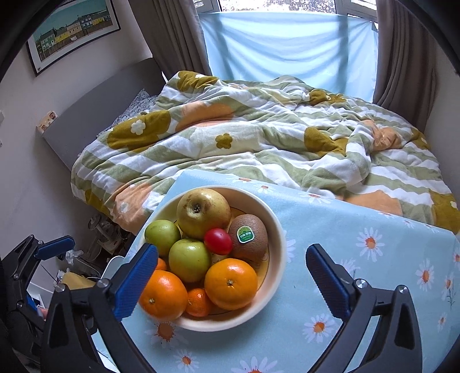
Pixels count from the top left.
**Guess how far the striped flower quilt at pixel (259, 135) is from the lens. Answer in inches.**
24

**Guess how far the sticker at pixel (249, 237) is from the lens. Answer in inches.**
8

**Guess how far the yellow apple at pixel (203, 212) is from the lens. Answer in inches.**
8

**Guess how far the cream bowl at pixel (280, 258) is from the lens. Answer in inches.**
7

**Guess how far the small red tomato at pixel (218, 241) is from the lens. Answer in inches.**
8

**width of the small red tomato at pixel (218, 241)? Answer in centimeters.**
3

